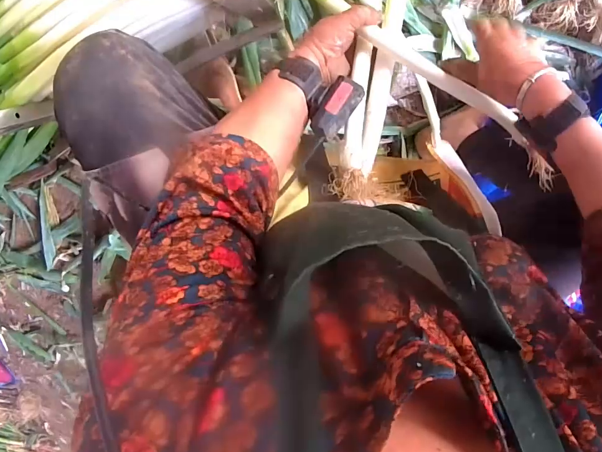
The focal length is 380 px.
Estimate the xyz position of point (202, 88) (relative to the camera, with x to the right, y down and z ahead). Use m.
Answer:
(-0.176, -0.236, 0.625)

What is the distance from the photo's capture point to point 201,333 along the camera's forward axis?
0.20m

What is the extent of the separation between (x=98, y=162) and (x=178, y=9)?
196 mm

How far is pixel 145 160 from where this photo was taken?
325mm

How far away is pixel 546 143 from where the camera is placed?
0.31m

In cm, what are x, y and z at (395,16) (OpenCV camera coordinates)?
(11.8, -26.5, 42.4)

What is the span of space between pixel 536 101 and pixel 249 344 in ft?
1.06

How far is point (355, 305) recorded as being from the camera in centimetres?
20.4

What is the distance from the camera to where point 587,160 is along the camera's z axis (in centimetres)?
26.8

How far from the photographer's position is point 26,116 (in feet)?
1.32

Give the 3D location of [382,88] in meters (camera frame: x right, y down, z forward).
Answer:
(0.096, -0.163, 0.427)

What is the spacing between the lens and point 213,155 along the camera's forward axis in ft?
1.02

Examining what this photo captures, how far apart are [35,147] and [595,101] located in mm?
1063

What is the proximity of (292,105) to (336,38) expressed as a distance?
98 mm

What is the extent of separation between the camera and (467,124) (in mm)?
611

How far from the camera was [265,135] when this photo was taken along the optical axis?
341 millimetres
